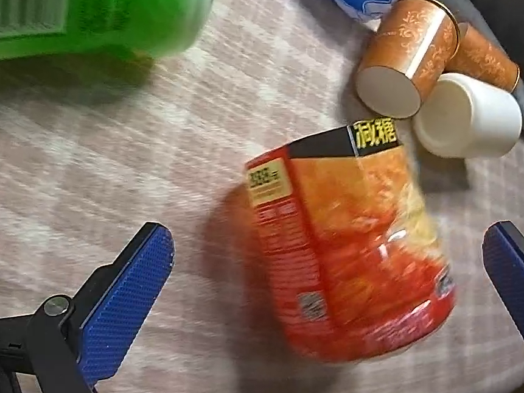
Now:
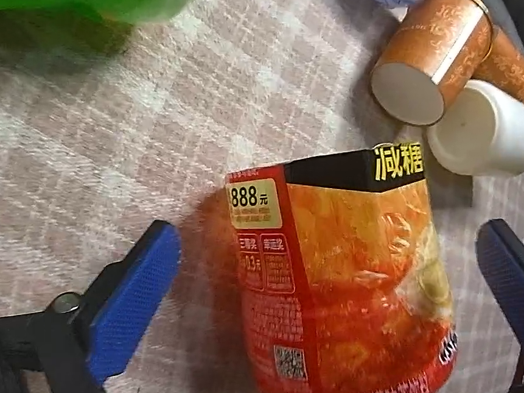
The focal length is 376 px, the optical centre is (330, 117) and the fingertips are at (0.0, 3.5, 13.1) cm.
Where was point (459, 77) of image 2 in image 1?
[430, 71]
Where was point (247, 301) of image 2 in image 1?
[271, 265]
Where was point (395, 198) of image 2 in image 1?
[375, 161]
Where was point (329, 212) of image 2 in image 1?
[325, 176]
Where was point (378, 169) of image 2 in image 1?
[358, 139]
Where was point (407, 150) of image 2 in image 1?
[381, 124]
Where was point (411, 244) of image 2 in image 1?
[394, 196]
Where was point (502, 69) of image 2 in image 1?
[477, 61]
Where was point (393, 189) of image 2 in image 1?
[373, 154]
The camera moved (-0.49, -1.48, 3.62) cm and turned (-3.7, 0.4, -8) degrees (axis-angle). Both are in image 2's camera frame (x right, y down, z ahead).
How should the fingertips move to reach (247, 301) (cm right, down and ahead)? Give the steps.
In image 1: (271, 265)
Lens distortion: too large to triangulate
Depth by eye ≈ 11.8 cm
Right of the camera ≈ -2.9 cm
Down from the camera ≈ 6.4 cm
From the fingertips = (right, down, depth) - fingertips = (-2.9, 6.4, 11.8) - (0.0, 3.5, 13.1) = (-2.9, 2.9, -1.3) cm
Between the fingers? no
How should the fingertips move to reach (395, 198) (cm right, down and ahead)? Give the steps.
In image 1: (375, 161)
Lens distortion: small
Without the rotation = (375, 161) rotated by (3.7, -0.4, 8) degrees = (367, 142)
Parallax in y = 142 - 198 = -56 px
Pixels from centre = 142 - 117 = 25 px
Depth = (focal length * move down - pixels from centre * move ahead) / parallax = (376 * (-1.48) - 25 * 3.62) / (-56) = (-556.48 - 90.5) / (-56) = -646.98 / (-56) = 11.6 cm
Right of the camera ≈ 2.1 cm
Down from the camera ≈ 2.6 cm
From the fingertips = (right, down, depth) - fingertips = (2.1, 2.6, 11.6) - (0.0, 3.5, 13.1) = (2.1, -0.9, -1.5) cm
Between the fingers? maybe
